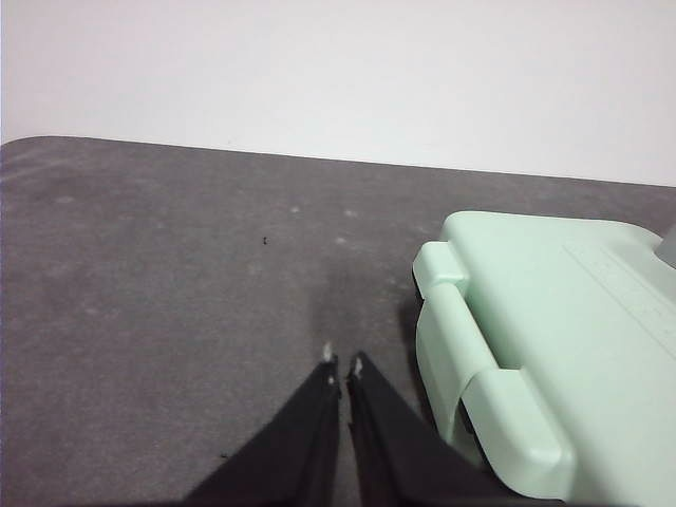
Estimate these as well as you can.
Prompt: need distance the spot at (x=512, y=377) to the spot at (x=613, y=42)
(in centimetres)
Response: My estimate is 64 cm.

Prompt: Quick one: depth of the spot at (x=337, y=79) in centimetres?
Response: 66 cm from the camera.

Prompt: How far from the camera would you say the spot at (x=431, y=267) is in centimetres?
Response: Roughly 30 cm.

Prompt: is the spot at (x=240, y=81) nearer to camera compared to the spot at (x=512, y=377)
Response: no

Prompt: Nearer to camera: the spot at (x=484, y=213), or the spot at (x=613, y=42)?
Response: It looks like the spot at (x=484, y=213) is nearer.

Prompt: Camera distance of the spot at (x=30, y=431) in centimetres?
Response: I'd say 25 cm.

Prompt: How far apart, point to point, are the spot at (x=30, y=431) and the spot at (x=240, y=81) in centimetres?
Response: I'd say 51 cm.

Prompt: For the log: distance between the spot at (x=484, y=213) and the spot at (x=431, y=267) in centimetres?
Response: It's about 9 cm.

